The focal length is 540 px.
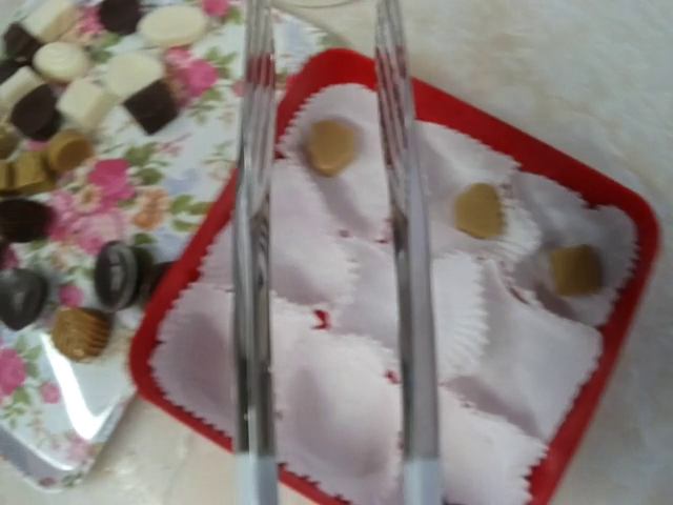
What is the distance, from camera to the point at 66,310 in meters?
0.26

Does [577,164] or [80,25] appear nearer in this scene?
[577,164]

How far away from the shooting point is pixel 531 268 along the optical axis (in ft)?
0.87

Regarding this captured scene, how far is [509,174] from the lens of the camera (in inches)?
10.22

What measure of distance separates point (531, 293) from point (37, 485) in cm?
26.5

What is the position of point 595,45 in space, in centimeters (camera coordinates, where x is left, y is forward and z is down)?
(-16.5, 30.3, -12.9)

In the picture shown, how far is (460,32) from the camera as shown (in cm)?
30.8

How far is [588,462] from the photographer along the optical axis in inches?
9.80

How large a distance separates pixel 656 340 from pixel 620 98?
0.14 m

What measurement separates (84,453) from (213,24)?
25.9 cm

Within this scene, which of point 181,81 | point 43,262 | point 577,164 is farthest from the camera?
point 181,81

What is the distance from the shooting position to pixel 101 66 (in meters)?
0.31

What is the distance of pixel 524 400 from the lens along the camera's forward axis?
0.24 m

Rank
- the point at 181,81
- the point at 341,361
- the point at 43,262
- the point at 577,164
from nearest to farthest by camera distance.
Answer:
1. the point at 577,164
2. the point at 341,361
3. the point at 43,262
4. the point at 181,81

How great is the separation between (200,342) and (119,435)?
68 millimetres

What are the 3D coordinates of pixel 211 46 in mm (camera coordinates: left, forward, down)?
(73, 309, -125)

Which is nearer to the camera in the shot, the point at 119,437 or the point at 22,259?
the point at 119,437

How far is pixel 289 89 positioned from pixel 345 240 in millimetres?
76

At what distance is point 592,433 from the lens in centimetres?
25.2

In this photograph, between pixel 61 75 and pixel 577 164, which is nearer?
pixel 577 164

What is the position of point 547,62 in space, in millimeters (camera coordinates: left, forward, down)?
(-130, 301, -115)

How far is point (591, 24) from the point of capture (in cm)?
30.6

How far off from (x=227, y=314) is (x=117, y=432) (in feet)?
0.29
